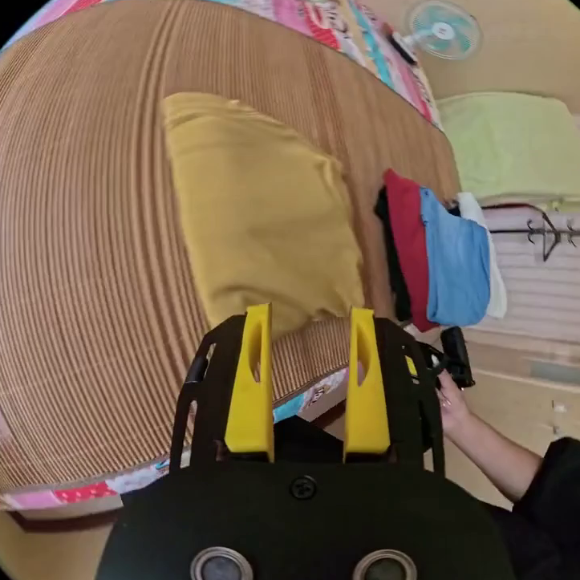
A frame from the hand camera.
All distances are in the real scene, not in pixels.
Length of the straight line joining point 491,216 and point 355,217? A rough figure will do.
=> approx 208 centimetres
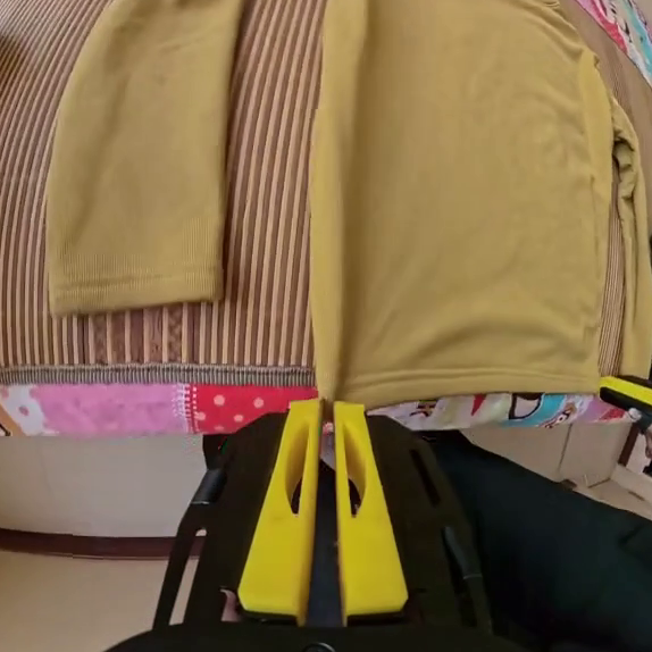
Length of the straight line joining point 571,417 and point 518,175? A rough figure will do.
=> approx 38 centimetres
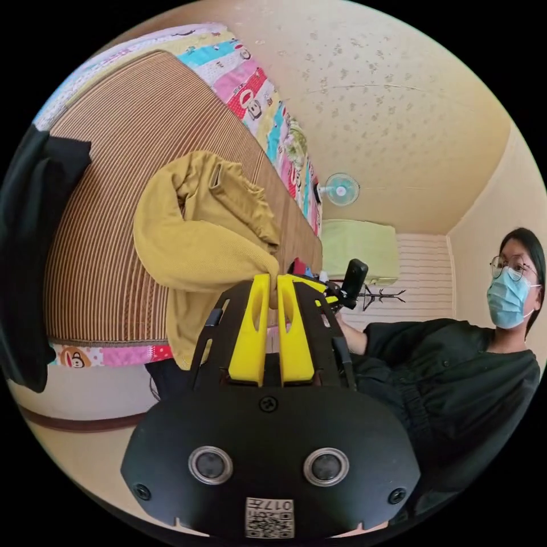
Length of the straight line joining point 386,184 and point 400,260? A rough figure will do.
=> approx 149 centimetres
